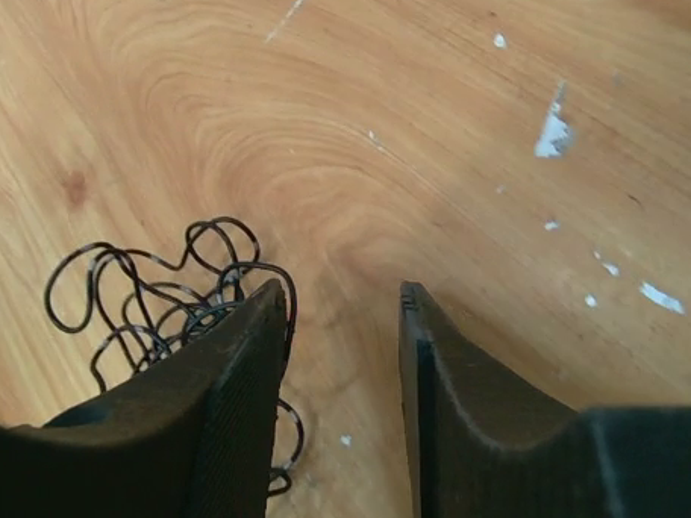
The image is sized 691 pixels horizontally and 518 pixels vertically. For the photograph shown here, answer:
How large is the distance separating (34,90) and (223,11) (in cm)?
10.6

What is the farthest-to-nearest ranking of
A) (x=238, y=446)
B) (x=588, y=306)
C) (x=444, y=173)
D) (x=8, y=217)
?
(x=8, y=217), (x=444, y=173), (x=588, y=306), (x=238, y=446)

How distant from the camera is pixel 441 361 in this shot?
0.316 feet

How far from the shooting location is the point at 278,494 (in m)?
0.168

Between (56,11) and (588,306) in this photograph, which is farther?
(56,11)

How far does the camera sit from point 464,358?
0.322 ft

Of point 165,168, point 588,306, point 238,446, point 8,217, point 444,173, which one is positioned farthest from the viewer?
point 8,217

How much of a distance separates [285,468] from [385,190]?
0.245 ft

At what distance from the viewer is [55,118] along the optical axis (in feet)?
0.836

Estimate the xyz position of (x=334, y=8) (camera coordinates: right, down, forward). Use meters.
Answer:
(-0.003, -0.073, 0.184)

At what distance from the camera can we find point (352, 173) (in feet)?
0.561

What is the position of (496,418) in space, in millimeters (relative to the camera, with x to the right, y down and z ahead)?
(17, 18, 75)

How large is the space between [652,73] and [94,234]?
182mm

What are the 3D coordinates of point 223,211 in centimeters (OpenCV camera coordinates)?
(-3.6, -1.4, 19.5)

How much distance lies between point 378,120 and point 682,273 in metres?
0.082

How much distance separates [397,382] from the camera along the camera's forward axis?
154 millimetres

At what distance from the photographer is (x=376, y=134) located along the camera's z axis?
0.553 feet

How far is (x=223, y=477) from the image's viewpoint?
0.081m

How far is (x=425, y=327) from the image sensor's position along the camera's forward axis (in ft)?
0.366

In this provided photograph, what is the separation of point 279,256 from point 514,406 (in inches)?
4.32

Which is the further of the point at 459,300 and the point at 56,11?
the point at 56,11

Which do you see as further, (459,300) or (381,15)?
(381,15)

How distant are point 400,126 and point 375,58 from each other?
23 millimetres
